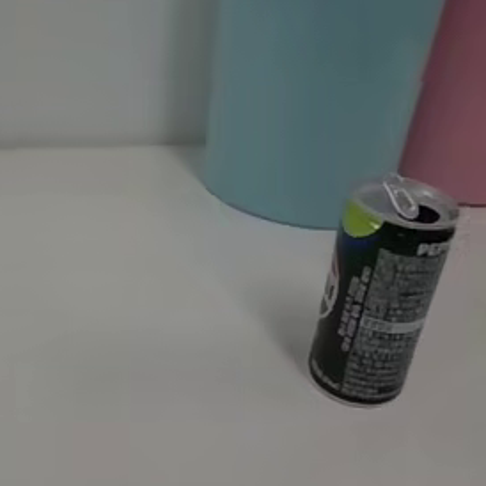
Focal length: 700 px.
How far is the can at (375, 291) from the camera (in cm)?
34.2
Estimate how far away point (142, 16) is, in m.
0.527
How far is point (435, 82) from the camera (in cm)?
54.9
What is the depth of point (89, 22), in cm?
51.1
